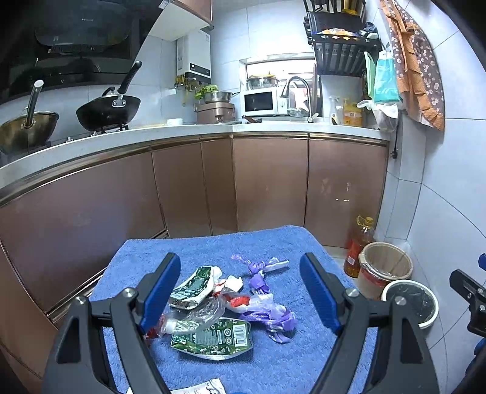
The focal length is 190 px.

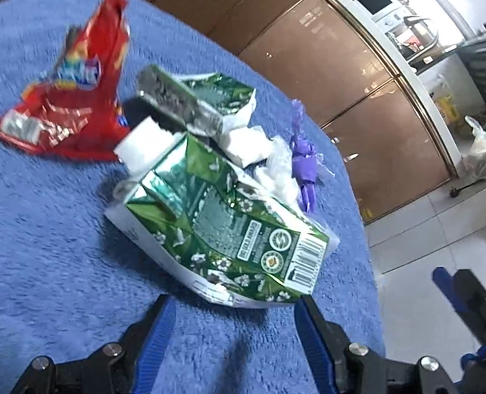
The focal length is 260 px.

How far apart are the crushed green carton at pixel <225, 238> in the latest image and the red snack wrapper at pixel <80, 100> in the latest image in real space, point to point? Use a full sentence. The distance from the crushed green carton at pixel <225, 238> in the latest image to the red snack wrapper at pixel <80, 100> in the latest image is 9.7 cm.
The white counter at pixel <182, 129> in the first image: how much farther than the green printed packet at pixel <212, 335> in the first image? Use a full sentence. The difference in camera distance, the white counter at pixel <182, 129> in the first image minus the green printed packet at pixel <212, 335> in the first image, is 44.5 cm.
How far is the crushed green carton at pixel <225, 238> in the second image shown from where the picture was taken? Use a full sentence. The z-distance from the camera to the crushed green carton at pixel <225, 238> in the second image shown is 12.2 cm.
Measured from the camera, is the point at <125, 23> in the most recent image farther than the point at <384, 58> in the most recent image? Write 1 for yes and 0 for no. 0
